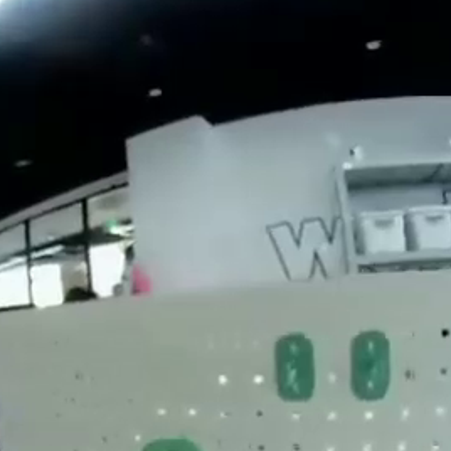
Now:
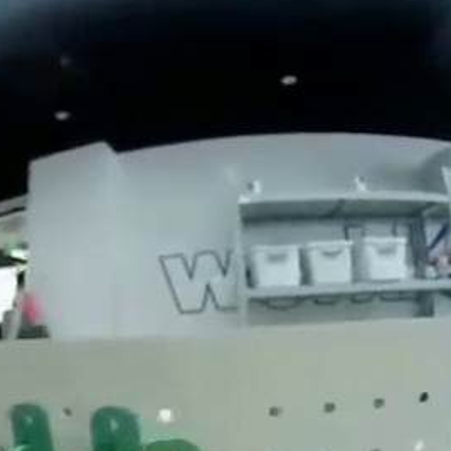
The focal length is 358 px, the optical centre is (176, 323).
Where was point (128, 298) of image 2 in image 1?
[237, 268]
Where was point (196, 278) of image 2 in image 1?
[303, 246]
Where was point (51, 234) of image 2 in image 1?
[154, 209]
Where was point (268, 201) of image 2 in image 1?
[370, 166]
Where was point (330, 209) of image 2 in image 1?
[429, 174]
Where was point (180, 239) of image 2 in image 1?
[286, 208]
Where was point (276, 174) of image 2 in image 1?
[376, 139]
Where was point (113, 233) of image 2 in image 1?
[218, 204]
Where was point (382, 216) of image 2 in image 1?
out of view
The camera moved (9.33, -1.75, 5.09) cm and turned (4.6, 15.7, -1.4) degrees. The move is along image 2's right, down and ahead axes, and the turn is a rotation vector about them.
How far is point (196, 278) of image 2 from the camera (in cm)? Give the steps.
Match in image 1: (303, 246)
Lens distortion: too large to triangulate
Estimated depth ≈ 269.4 cm
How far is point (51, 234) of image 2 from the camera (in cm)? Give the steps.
Match in image 1: (154, 209)
Lens distortion: too large to triangulate
Estimated depth ≈ 269.8 cm
